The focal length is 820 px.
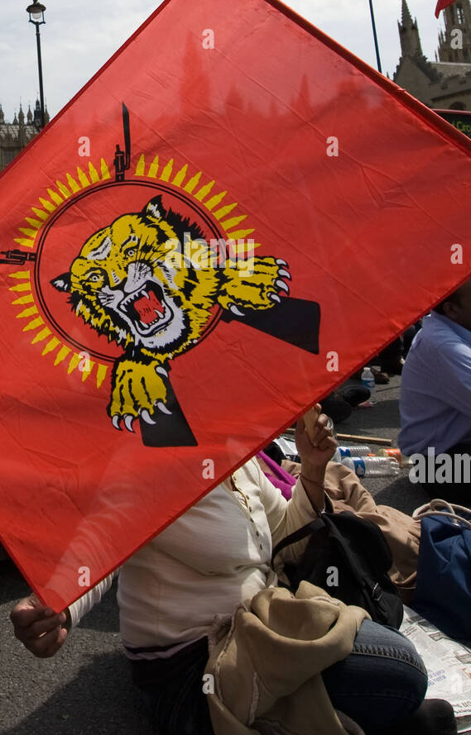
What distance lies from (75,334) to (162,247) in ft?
1.17

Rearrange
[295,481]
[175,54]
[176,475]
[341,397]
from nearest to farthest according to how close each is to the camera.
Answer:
[176,475] < [175,54] < [295,481] < [341,397]

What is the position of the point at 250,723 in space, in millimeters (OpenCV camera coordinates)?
(37, 918, 2214)

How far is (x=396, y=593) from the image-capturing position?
281 cm

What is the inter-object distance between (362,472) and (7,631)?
2.73 m

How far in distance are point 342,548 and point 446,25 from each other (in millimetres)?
84186

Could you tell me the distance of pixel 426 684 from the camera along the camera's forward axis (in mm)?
2404

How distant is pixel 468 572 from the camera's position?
3.32 metres

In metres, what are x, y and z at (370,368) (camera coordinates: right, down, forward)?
(1.41, 0.00, 8.69)

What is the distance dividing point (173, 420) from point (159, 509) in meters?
0.24

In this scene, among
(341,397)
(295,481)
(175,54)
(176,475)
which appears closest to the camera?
(176,475)

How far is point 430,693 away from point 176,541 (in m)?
1.12

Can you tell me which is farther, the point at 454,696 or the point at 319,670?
the point at 454,696

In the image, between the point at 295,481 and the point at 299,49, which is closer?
the point at 299,49

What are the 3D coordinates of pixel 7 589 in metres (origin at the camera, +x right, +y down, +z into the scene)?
(-1.07, 1.03, 3.90)

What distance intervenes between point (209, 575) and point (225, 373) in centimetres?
64

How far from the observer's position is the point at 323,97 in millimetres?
2356

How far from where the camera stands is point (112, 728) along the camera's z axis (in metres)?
2.73

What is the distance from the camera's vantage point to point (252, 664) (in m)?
2.19

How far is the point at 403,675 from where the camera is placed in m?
2.32

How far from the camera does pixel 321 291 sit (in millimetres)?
2230

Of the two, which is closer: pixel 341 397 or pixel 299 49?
pixel 299 49

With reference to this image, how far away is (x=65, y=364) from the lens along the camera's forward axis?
2307 mm
